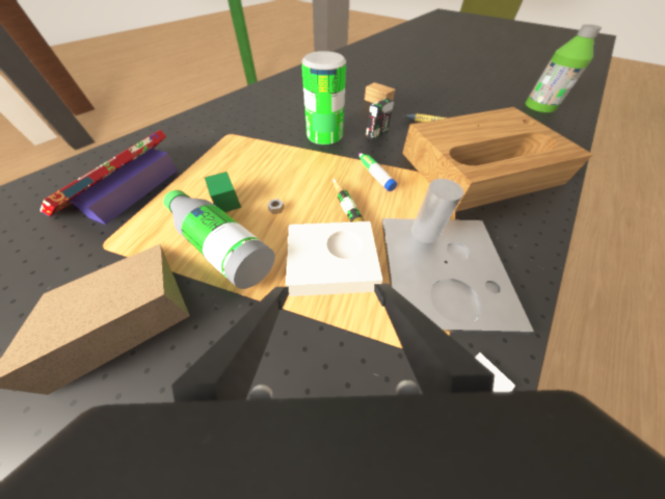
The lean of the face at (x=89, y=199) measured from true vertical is 89 degrees.
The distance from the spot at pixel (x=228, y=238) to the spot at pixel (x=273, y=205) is 0.11 m.
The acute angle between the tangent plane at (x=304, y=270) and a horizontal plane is 0 degrees.
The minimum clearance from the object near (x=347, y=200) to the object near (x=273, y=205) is 0.08 m.
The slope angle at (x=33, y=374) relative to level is 90 degrees.
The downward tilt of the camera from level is 53 degrees.
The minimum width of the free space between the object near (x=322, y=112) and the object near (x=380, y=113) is 0.04 m.
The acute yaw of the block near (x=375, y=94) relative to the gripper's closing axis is 43 degrees.
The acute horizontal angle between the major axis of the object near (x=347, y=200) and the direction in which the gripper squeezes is 72 degrees.
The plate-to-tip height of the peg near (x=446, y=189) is 0.07 m.
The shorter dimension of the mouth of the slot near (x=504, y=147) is 0.05 m.
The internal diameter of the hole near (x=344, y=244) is 0.04 m.
